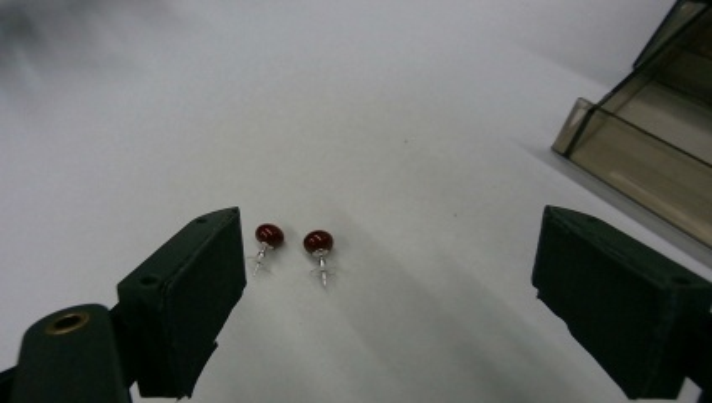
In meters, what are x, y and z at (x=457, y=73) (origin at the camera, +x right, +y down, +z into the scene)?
(0.054, -0.068, 0.193)

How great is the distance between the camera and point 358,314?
13.0 cm

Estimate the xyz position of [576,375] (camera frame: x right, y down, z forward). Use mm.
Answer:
(69, 54, 113)

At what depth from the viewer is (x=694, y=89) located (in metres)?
0.161

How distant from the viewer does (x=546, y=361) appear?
0.380 feet

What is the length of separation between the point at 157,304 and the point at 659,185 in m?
0.159

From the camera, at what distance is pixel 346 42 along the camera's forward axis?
21.8 centimetres

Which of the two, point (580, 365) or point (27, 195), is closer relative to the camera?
point (580, 365)

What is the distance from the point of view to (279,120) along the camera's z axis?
7.40 inches

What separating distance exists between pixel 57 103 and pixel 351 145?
184 millimetres

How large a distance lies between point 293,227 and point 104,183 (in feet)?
0.332

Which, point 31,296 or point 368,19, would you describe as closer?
point 31,296

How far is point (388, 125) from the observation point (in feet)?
0.583

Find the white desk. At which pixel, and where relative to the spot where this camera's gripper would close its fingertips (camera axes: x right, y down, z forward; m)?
(403, 126), offset (0.015, -0.042, 0.064)

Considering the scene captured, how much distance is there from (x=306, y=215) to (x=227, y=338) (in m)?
0.055

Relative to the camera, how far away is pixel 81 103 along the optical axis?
0.702ft

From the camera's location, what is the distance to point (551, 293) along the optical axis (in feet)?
0.290

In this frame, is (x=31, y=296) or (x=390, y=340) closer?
(x=390, y=340)
